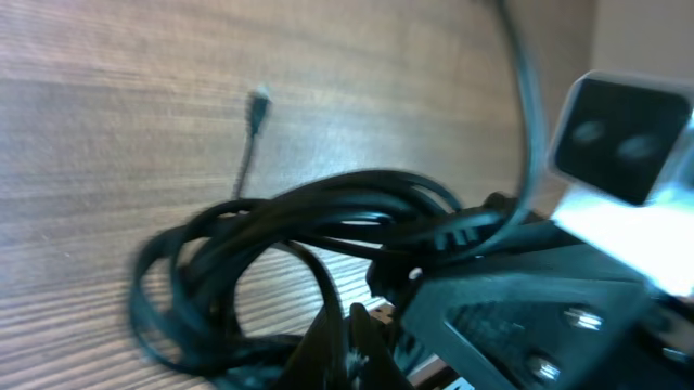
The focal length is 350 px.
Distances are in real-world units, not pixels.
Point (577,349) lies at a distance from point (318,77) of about 27 centimeters.
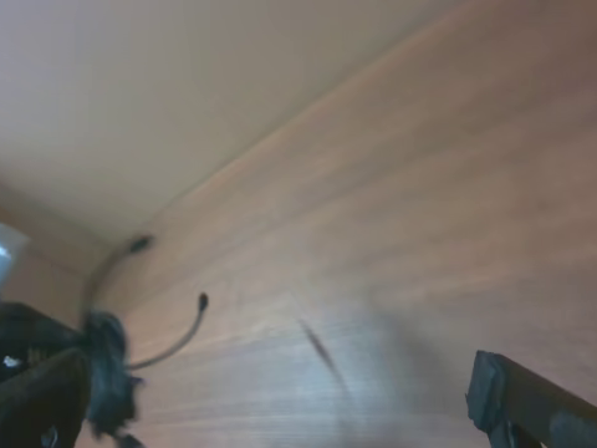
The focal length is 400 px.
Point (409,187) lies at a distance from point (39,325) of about 32 centimeters.
